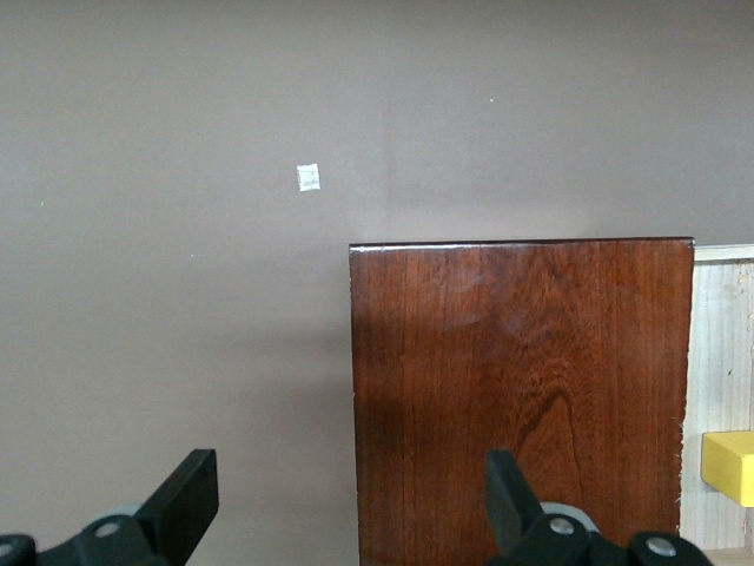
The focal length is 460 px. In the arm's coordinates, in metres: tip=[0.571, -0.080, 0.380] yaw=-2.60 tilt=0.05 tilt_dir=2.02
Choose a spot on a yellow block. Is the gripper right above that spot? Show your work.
Yellow block: pixel (726, 451)
Going straight down, the gripper lands at: (367, 340)
Error right in the picture ≈ 0.326 m
Error up in the picture ≈ -0.129 m
Picture right, in the arm's axes = (cos(yaw), sin(yaw)) = (cos(-2.60), sin(-2.60)) = (-0.857, -0.516)
Picture up, in the arm's axes = (-sin(yaw), cos(yaw)) = (0.516, -0.857)
Move = error right × picture right + error up × picture up = 0.326 × (-0.857, -0.516) + (-0.129) × (0.516, -0.857) = (-0.346, -0.058) m
Goal = tip + move = (0.571, -0.080) + (-0.346, -0.058) = (0.225, -0.138) m
Length of the move = √((-0.346)² + (-0.058)²) = 0.351 m
Lined up (within 0.02 m)? 0.351 ≥ 0.02, so no
